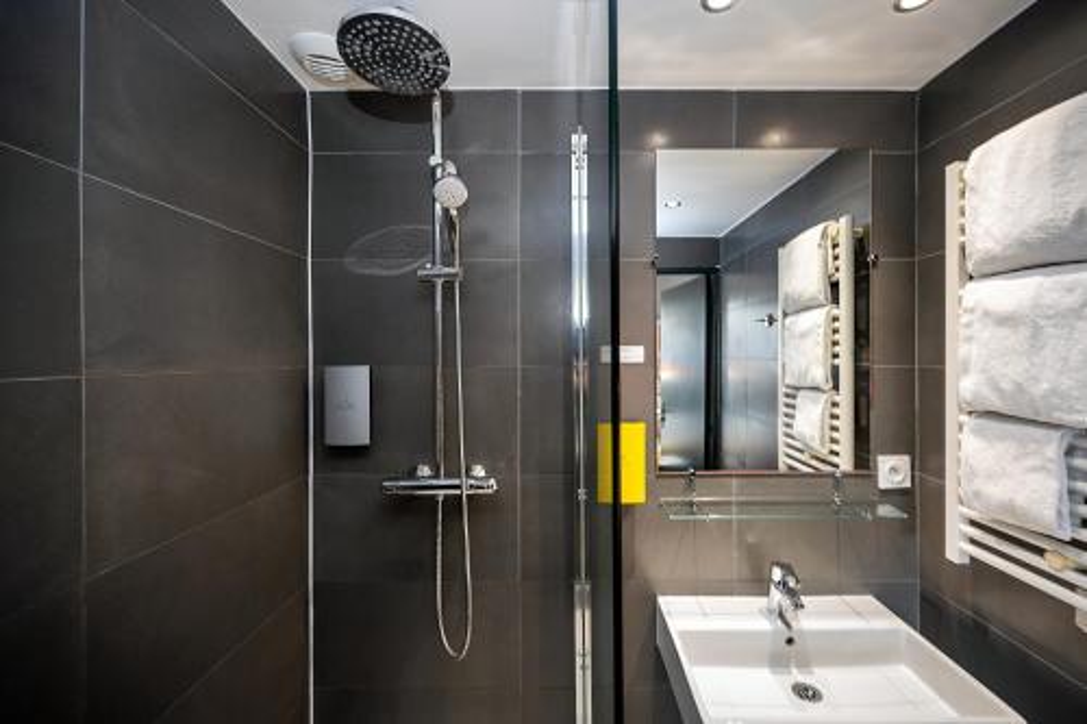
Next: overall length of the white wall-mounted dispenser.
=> 0.7 feet.
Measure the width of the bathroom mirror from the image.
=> 1.9 feet.
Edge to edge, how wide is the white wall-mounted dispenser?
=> 0.4 feet.
